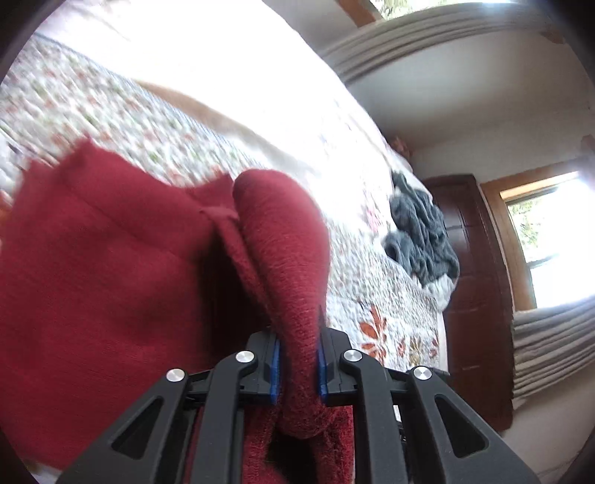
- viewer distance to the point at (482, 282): 970 mm
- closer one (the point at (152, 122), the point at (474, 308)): the point at (152, 122)
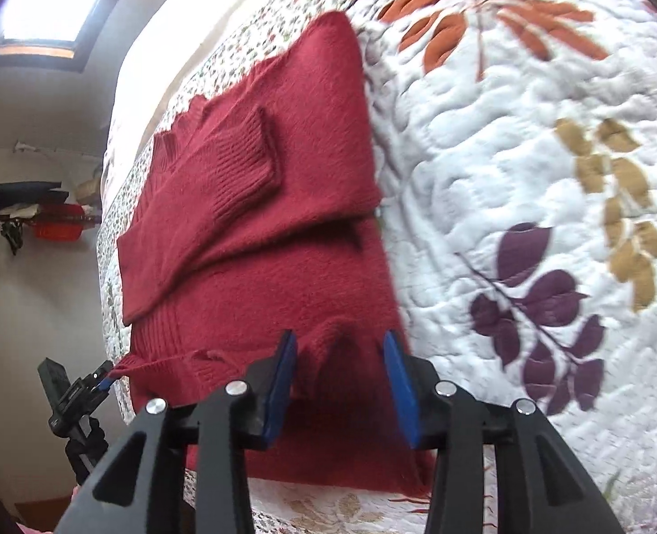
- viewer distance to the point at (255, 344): 198 mm
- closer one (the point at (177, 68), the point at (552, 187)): the point at (552, 187)
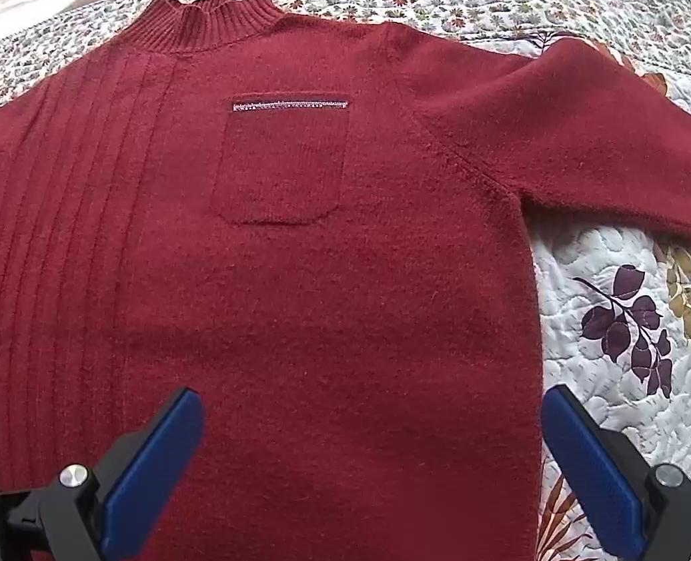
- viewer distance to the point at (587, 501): 76 mm
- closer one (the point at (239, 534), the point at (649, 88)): the point at (239, 534)
